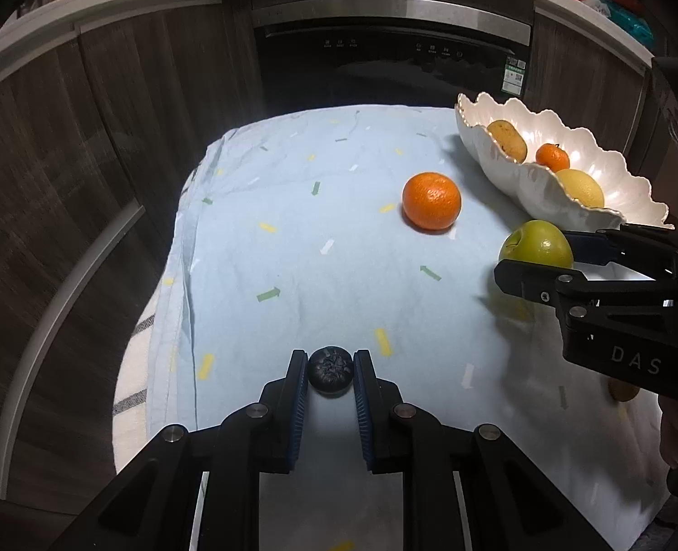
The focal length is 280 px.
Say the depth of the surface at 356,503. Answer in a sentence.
Along the camera's viewing axis, the surface at 356,503 is 9.0 cm out.

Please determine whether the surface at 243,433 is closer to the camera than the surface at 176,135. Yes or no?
yes

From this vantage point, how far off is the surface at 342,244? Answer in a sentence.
From where the picture was taken, the surface at 342,244 is about 18.8 cm away.

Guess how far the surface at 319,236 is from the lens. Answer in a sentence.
The z-distance from the camera to the surface at 319,236 is 19.3 cm.

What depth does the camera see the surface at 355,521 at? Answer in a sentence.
The z-distance from the camera to the surface at 355,521 is 8.4 cm.

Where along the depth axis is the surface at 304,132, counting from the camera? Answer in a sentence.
The image puts the surface at 304,132 at a depth of 31.9 cm.

